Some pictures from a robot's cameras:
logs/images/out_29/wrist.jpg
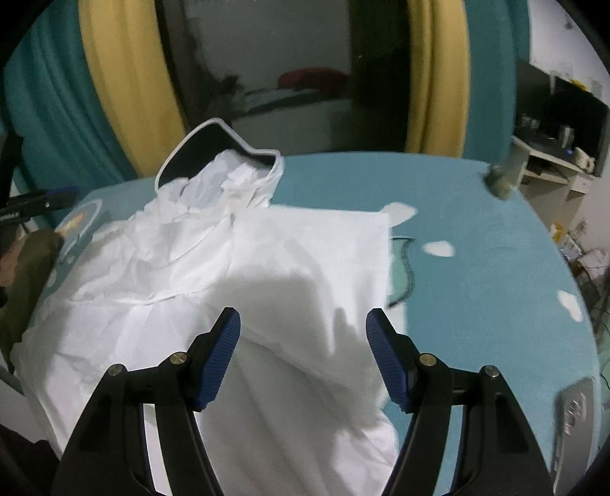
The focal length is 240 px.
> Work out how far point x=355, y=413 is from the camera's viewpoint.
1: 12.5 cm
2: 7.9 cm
1
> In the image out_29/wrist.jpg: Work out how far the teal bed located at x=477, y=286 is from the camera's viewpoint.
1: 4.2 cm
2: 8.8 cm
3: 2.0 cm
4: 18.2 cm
4
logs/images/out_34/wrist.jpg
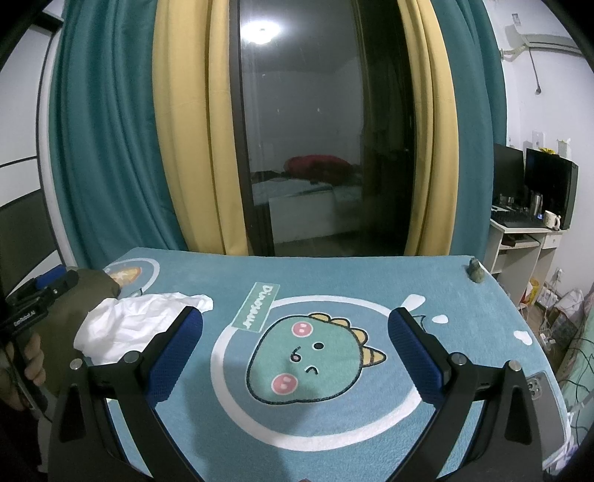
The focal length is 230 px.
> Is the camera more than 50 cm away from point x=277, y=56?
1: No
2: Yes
2
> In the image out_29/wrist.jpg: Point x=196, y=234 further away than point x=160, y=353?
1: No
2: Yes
2
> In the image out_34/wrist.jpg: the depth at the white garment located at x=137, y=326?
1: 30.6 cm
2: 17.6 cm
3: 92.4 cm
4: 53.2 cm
1
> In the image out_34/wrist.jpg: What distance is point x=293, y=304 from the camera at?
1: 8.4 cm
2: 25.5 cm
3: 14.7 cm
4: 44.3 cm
4
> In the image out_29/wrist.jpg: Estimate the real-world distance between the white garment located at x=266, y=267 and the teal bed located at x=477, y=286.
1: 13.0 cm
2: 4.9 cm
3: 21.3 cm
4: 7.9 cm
3
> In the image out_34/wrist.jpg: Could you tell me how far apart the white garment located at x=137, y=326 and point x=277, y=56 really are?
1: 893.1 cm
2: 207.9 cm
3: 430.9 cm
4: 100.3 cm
4
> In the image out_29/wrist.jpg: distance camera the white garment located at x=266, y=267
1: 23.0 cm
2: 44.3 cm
1
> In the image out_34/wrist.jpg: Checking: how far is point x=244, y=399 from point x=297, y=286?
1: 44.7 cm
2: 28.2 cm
2
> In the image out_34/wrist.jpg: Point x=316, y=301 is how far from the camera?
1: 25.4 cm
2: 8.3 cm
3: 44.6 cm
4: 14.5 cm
3
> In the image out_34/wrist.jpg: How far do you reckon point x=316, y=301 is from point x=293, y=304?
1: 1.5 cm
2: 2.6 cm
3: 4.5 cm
3
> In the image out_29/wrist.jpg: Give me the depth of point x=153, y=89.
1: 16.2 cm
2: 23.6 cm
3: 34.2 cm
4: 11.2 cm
3
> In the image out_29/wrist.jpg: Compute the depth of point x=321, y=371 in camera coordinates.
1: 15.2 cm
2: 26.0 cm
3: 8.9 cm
1
